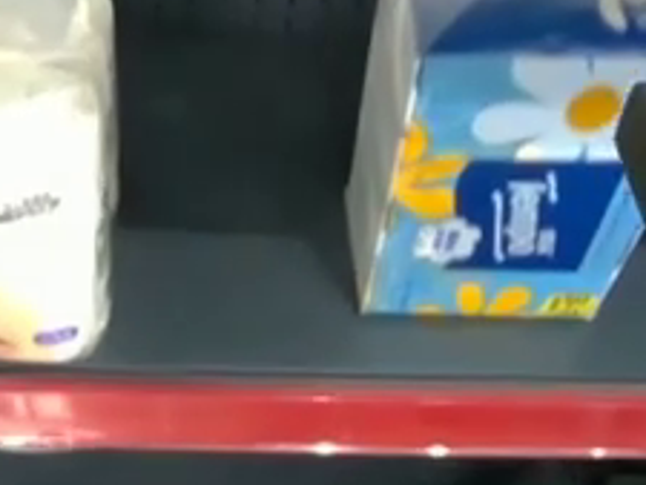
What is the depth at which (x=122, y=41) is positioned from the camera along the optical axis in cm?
68.4

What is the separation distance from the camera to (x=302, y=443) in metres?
0.551

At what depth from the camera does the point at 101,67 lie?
45.0 centimetres

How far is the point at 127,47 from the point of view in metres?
0.680

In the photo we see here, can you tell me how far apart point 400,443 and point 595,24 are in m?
0.257

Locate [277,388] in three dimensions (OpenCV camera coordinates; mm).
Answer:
(-27, 81, 538)

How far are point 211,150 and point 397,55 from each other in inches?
8.39

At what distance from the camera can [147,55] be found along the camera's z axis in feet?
2.228

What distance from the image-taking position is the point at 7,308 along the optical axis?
47.9 centimetres

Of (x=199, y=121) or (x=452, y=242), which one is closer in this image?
(x=452, y=242)

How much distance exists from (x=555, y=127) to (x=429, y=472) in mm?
601

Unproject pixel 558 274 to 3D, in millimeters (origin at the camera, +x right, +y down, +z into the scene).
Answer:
(126, 16, 544)

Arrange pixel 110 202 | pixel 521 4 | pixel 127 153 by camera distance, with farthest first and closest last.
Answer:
pixel 127 153
pixel 110 202
pixel 521 4

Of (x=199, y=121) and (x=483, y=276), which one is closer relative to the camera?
(x=483, y=276)

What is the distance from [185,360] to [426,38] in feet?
0.763

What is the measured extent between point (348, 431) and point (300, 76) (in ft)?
0.874

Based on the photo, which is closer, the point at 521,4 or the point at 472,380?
the point at 521,4

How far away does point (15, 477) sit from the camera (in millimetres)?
915

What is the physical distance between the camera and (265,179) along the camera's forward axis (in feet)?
2.051

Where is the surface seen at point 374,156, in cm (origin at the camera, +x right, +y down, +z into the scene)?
(2.7, -4.7, 51.8)

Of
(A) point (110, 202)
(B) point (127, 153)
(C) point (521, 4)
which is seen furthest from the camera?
(B) point (127, 153)

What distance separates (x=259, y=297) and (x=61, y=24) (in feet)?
0.668

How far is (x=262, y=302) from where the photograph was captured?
568 mm
